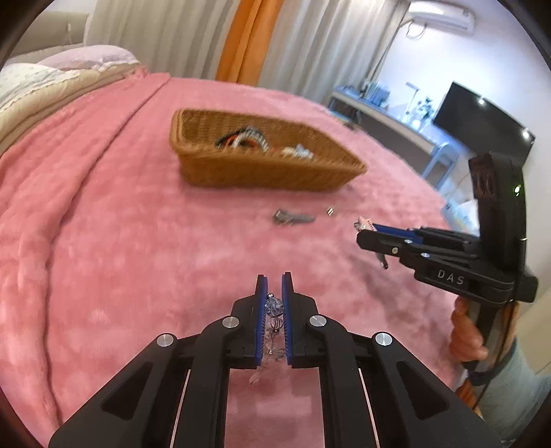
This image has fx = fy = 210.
Q: Pick the farther one: the pink blanket at (x=103, y=241) or the spot at pixel (x=258, y=57).
A: the spot at pixel (x=258, y=57)
Q: Camera distance of the spot at pixel (x=231, y=217)? Round it. Write numbers in words.
A: nine inches
Q: Pick the farther one: the spot at pixel (x=134, y=278) or the spot at pixel (x=438, y=126).
A: the spot at pixel (x=438, y=126)
